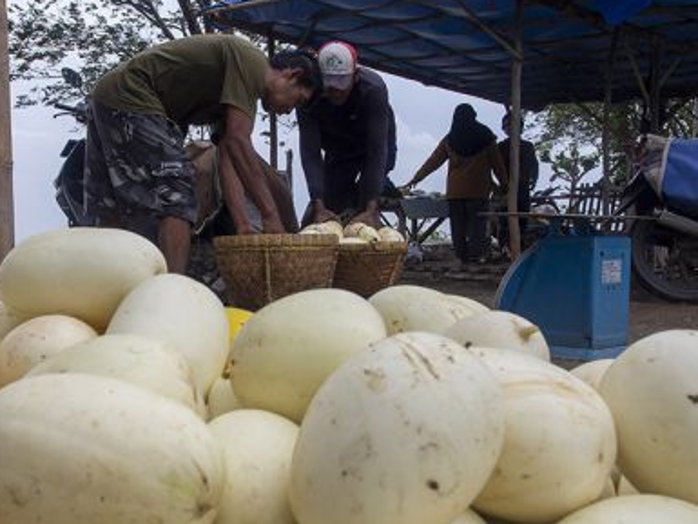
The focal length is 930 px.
Please tell me the depth of the woven bamboo basket at (272, 265) as seen from the camera. (Unit: cm) No need to be exact. Write numbers in words.
Three hundred fifteen centimetres

how long is the woven bamboo basket at (272, 265) actually, not in the image
(Unit: cm) No need to be exact. Write numbers in words.
Forty centimetres

